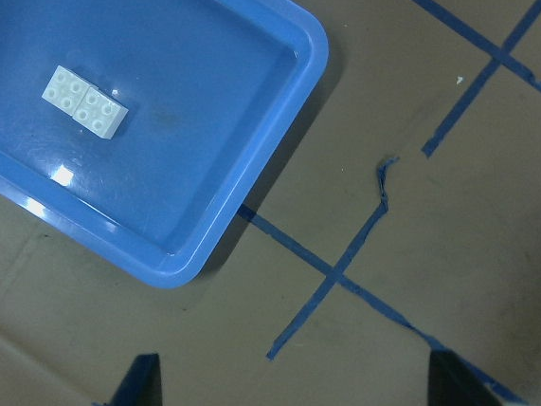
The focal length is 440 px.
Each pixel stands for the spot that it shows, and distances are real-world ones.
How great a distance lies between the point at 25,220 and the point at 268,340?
25.6 centimetres

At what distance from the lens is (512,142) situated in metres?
0.389

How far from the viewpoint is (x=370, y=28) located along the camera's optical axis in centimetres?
38.4

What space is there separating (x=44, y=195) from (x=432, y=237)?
1.147 ft

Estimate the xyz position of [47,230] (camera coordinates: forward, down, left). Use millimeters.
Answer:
(410, 25, 210)

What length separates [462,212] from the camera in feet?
1.301

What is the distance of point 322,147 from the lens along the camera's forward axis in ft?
1.295

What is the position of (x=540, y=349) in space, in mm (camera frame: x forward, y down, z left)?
(407, 134, -247)

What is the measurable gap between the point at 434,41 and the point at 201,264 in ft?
0.911

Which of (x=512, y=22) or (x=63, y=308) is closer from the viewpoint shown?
(x=512, y=22)

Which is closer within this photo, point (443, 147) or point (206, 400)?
point (443, 147)

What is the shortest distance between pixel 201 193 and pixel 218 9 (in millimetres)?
163

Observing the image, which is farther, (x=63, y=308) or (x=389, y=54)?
(x=63, y=308)

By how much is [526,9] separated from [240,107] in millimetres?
258

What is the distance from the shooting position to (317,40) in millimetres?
357

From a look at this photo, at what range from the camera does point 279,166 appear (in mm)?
398

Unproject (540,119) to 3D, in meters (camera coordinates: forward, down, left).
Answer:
(0.387, -0.073, -0.234)

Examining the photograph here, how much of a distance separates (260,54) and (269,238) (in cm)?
16.4

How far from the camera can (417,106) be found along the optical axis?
389 mm

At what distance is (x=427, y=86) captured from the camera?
38.7 centimetres

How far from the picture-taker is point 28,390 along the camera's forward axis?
0.427 meters
